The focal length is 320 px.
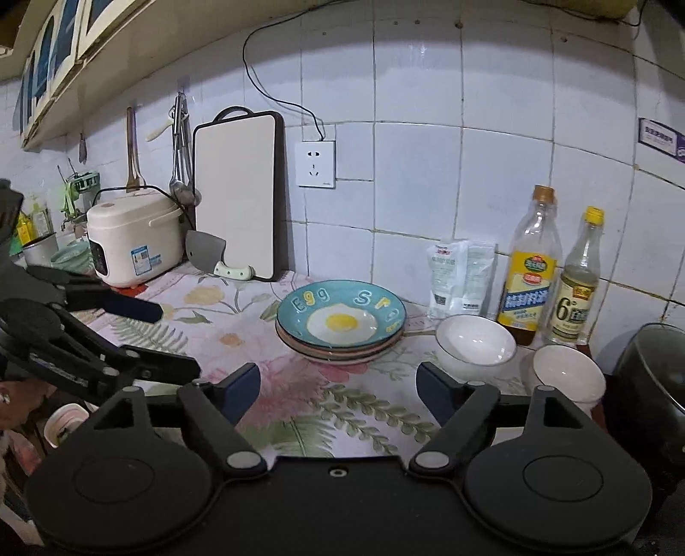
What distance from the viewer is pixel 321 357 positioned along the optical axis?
418 mm

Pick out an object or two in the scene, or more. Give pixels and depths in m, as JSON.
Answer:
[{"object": "rice cooker", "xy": [129, 240], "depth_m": 0.630}, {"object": "cutting board", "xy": [235, 195], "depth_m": 0.666}, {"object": "cleaver", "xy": [214, 252], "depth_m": 0.736}]

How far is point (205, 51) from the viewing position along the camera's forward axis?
56.3cm

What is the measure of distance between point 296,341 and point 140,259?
0.508 metres

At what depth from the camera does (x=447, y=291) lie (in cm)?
51.8

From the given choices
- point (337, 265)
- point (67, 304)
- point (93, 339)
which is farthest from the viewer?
point (337, 265)

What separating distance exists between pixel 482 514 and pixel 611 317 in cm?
60.6

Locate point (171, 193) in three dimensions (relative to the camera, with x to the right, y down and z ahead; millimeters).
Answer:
(-418, -262, 702)

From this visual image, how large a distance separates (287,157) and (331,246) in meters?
0.209

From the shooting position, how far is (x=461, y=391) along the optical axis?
0.335 feet

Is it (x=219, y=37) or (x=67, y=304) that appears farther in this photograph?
(x=219, y=37)

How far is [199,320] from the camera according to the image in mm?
566

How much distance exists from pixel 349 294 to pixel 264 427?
0.294m

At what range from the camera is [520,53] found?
0.323 m

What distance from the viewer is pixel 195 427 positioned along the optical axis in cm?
6.9

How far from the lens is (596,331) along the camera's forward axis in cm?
44.4

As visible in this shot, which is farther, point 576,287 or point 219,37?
point 219,37

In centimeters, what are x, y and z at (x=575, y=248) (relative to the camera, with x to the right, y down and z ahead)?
(37.9, -7.7, 40.0)
